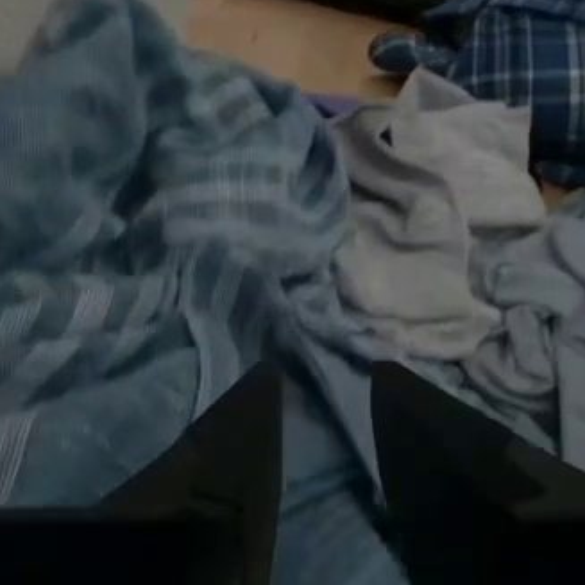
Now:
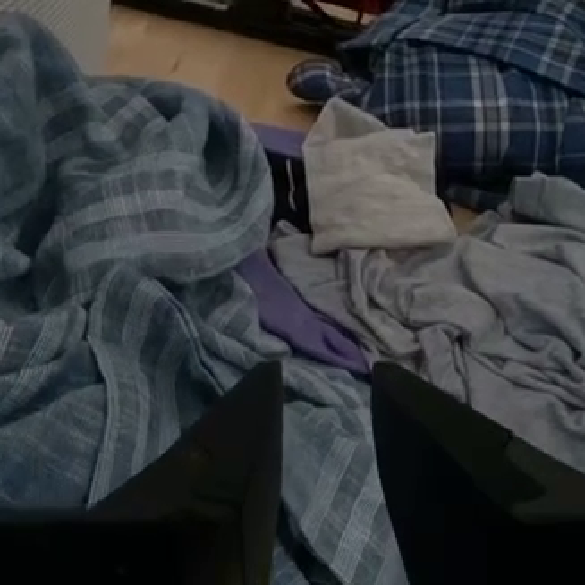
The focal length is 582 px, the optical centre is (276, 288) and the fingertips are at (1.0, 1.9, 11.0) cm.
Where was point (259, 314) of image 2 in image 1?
[339, 293]
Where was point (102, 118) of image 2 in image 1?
[202, 92]
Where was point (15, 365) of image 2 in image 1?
[115, 326]
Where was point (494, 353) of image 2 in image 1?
out of view
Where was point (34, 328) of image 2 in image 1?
[132, 291]
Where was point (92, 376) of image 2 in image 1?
[184, 340]
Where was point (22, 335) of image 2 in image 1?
[121, 298]
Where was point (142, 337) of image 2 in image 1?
[230, 305]
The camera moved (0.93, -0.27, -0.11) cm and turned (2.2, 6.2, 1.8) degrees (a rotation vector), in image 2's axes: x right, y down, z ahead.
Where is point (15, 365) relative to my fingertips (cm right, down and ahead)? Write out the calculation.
Same point in image 1: (115, 326)
Lens distortion: small
With the camera's turn undone = (115, 326) rotated by (-2.2, -6.2, -1.8) degrees = (46, 357)
Shift in x = 46 - 15 = 31 px
Pixels from centre = 46 - 276 = -230 px
Depth = (focal length × move right - pixels from centre × move ahead) / shift = (582 × 0.93 - (-230) × (-0.11)) / 31 = (541.26 - 25.3) / 31 = 515.96 / 31 = 16.6 cm
Right of the camera = (x - centre x) × depth / focal length = (15 - 276) × 16.6 / 582 = -7.4 cm
Down from the camera = (y - centre y) × depth / focal length = (365 - 288) × 16.6 / 582 = 2.2 cm
From the fingertips = (right, down, depth) - fingertips = (-7.4, 2.2, 16.6) - (1.0, 1.9, 11.0) = (-8.4, 0.3, 5.6) cm
Between the fingers? no
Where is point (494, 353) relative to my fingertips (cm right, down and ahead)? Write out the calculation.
Same point in image 1: out of view, so can't triangulate
Depth by eye ≈ 28.5 cm
Right of the camera = (x - centre x) × depth / focal length = (494 - 276) × 28.5 / 582 = 10.7 cm
Down from the camera = (y - centre y) × depth / focal length = (353 - 288) × 28.5 / 582 = 3.2 cm
From the fingertips = (right, down, depth) - fingertips = (10.7, 3.2, 28.5) - (1.0, 1.9, 11.0) = (9.7, 1.3, 17.5) cm
Between the fingers? no
